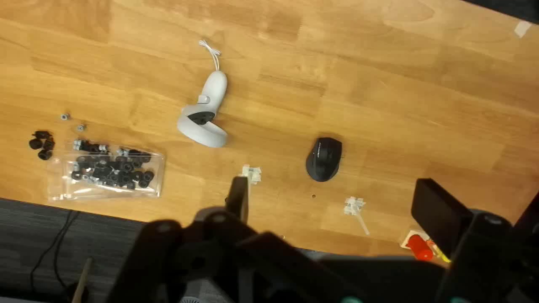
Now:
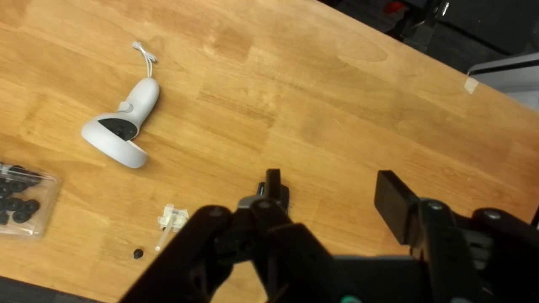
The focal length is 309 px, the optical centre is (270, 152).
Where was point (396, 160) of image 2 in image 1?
[438, 110]
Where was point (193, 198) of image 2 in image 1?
[263, 158]
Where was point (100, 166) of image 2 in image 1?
[191, 143]
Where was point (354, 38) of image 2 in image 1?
[400, 0]
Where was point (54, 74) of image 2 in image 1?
[143, 76]
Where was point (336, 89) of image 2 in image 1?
[382, 53]
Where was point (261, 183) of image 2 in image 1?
[316, 142]
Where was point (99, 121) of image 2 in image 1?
[188, 116]
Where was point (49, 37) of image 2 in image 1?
[132, 46]
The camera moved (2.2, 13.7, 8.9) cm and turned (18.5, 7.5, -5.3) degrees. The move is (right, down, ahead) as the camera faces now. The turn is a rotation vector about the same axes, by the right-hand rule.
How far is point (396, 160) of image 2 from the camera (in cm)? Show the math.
Same point in image 1: (438, 110)
Lens distortion: small
Corrected for the turn = (438, 110) rotated by (-18.5, -7.5, 5.3) degrees = (389, 224)
Parallax in y = 224 - 160 = 64 px
Pixels from centre = 224 - 152 = 72 px
Depth = (focal length * move down - pixels from centre * move ahead) / parallax = (309 * 13.7 - 72 * 8.9) / 64 = (4233.3 - 640.8) / 64 = 3592.5 / 64 = 56.1 cm
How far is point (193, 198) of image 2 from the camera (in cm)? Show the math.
Same point in image 1: (263, 158)
Lens distortion: small
Corrected for the turn = (263, 158) rotated by (-18.5, -7.5, 5.3) degrees = (215, 260)
Parallax in y = 260 - 198 = 62 px
Pixels from centre = 260 - 152 = 108 px
Depth = (focal length * move down - pixels from centre * move ahead) / parallax = (309 * 13.7 - 108 * 8.9) / 62 = (4233.3 - 961.2) / 62 = 3272.1 / 62 = 52.8 cm
